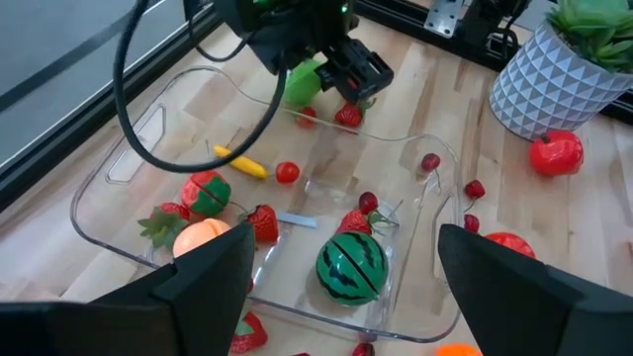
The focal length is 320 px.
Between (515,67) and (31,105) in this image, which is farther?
(31,105)

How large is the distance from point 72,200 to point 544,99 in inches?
21.45

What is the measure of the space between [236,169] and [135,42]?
171.4 cm

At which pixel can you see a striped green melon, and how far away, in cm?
[350,269], 25.1 cm

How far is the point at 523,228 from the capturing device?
372mm

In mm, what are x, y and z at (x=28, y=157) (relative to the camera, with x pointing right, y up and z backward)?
(-276, 23, -300)

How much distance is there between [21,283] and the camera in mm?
259

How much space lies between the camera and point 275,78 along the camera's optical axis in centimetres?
43.7

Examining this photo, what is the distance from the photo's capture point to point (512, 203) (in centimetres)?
39.0

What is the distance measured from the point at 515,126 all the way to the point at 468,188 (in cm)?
14.9

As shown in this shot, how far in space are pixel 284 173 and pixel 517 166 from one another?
1.035 ft

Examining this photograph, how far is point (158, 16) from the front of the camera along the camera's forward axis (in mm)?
1791

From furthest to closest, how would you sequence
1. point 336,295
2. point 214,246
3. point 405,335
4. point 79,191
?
point 79,191, point 405,335, point 336,295, point 214,246

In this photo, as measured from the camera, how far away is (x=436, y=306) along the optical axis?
12.05 inches

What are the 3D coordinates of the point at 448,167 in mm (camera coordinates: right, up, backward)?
(163, 18, -404)

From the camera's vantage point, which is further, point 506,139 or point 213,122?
point 506,139

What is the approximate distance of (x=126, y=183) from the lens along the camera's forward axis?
32.0cm

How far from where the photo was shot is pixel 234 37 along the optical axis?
0.469 m
